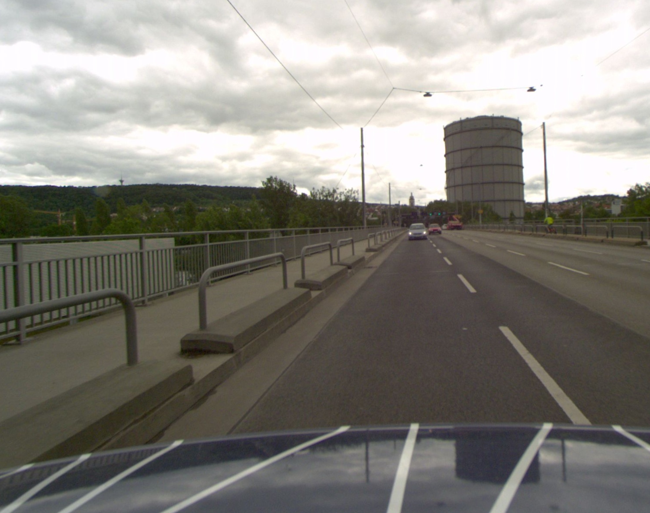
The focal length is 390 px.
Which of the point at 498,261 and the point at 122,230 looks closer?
the point at 498,261

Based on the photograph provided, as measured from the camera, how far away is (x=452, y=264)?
14665 mm

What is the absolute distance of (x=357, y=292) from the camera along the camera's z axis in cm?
971

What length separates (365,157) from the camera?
42187 mm

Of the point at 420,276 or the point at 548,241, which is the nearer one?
the point at 420,276

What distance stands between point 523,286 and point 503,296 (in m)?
1.33

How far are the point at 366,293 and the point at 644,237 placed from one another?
20.7 meters

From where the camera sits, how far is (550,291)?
8.06 meters

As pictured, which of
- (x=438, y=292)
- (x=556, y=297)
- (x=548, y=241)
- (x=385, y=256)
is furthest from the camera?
(x=548, y=241)

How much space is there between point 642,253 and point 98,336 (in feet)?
60.4

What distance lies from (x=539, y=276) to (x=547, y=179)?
33.6 meters

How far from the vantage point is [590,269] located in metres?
10.7

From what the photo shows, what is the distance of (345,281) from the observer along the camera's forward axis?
442 inches

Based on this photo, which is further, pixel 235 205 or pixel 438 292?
pixel 235 205

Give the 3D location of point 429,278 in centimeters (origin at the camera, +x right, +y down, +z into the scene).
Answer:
(311, 66, 1133)

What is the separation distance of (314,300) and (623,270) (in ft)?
29.4

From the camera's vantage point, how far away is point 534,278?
32.7ft

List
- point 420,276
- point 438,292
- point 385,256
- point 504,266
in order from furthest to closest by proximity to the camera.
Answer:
1. point 385,256
2. point 504,266
3. point 420,276
4. point 438,292

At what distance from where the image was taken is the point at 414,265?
15250 millimetres

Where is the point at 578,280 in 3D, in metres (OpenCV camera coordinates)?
(6.47, 0.66, 8.97)

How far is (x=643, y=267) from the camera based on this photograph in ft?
34.3

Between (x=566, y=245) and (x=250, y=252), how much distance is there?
18.1 m

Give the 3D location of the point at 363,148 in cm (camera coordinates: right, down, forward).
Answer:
(435, -1169, 4210)
